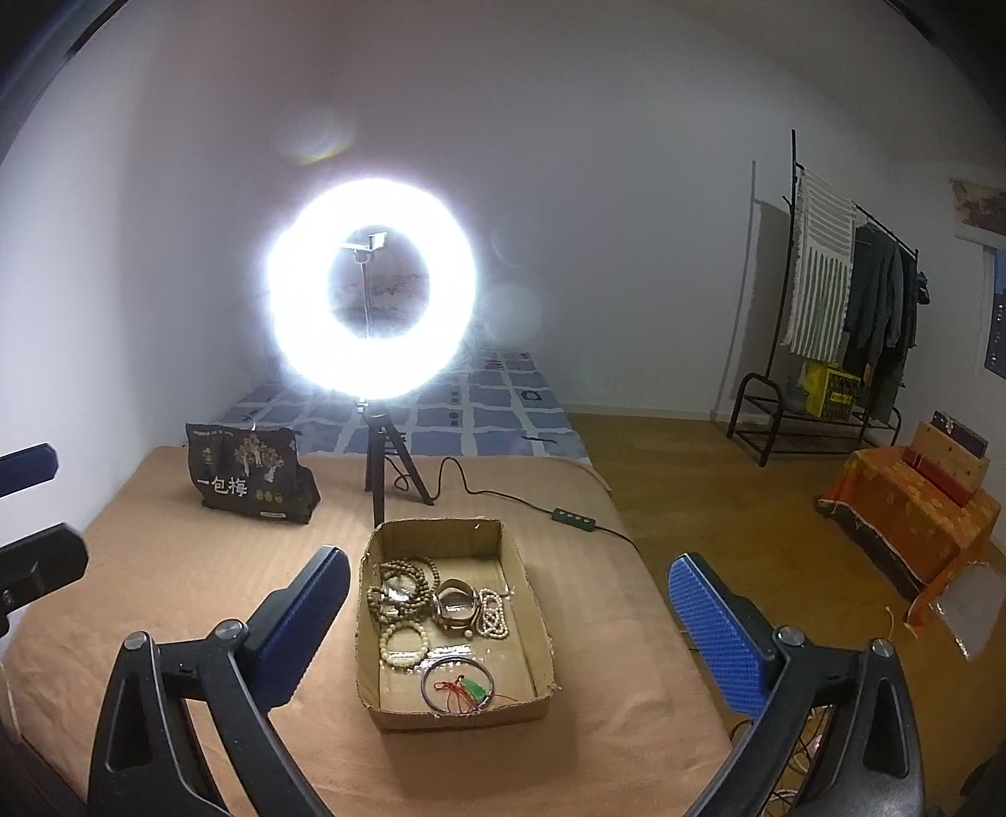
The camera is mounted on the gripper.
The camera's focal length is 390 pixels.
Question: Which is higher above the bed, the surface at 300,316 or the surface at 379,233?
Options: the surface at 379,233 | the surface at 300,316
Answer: the surface at 379,233

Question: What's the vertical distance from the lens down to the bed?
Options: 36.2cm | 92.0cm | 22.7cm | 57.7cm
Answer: 36.2cm

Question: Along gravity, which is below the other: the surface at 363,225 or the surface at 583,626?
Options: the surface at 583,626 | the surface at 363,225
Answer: the surface at 583,626

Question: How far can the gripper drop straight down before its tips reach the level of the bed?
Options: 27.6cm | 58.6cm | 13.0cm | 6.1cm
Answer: 27.6cm

